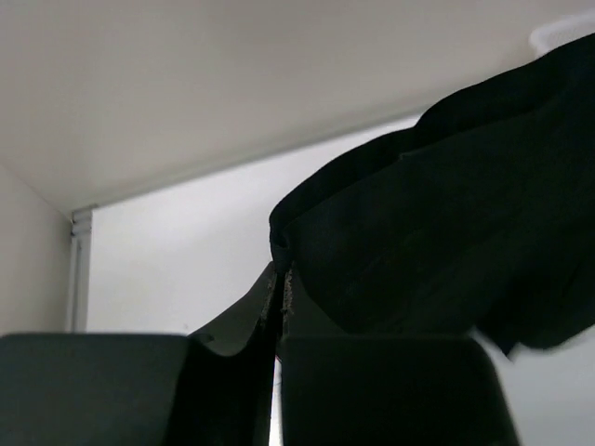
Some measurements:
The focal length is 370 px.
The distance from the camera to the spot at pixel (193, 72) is 54 centimetres.
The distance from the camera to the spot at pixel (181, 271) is 59 centimetres.
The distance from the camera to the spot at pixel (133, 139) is 61 centimetres.
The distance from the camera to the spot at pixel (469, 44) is 64 centimetres.
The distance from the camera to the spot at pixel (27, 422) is 3 centimetres.
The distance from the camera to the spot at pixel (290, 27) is 53 centimetres.
